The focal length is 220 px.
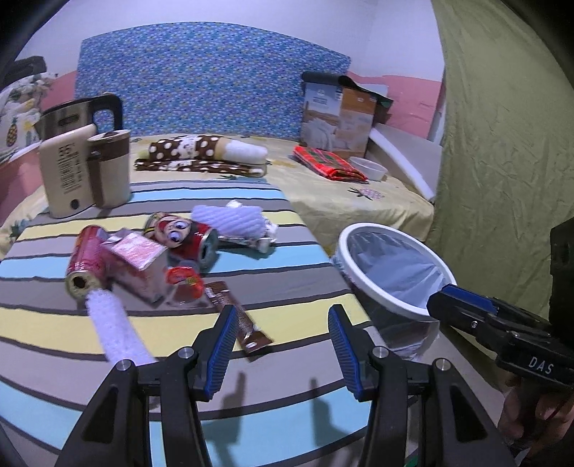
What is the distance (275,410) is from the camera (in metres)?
0.130

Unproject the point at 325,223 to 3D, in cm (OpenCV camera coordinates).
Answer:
(12.5, -3.3, 71.8)

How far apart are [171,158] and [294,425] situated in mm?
838

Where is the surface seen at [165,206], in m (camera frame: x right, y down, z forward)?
(-0.216, -0.052, 0.355)

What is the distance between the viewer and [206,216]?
28.5 cm

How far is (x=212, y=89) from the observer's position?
1149 millimetres

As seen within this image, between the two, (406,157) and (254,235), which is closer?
(254,235)

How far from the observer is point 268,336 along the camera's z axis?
0.191 meters

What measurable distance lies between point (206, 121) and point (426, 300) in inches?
57.95

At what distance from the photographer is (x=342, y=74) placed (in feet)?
3.177

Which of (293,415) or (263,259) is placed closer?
(293,415)

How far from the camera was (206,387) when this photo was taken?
0.059 meters

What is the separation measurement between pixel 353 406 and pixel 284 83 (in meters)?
1.663

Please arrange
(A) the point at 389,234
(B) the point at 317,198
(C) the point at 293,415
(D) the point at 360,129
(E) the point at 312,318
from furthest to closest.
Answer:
(D) the point at 360,129 → (B) the point at 317,198 → (A) the point at 389,234 → (E) the point at 312,318 → (C) the point at 293,415

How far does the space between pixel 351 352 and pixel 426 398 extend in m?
0.037

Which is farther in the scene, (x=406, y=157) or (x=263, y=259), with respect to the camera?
(x=406, y=157)

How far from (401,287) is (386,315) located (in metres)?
0.190

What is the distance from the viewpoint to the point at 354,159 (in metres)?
1.249

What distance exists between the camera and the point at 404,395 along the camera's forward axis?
0.049 m

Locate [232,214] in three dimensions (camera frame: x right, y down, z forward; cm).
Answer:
(-6.8, -2.5, 27.4)

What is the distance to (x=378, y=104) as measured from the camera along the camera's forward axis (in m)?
1.226

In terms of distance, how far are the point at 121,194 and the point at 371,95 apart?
139.4cm

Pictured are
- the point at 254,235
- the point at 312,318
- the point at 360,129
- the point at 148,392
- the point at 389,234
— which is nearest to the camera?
the point at 148,392
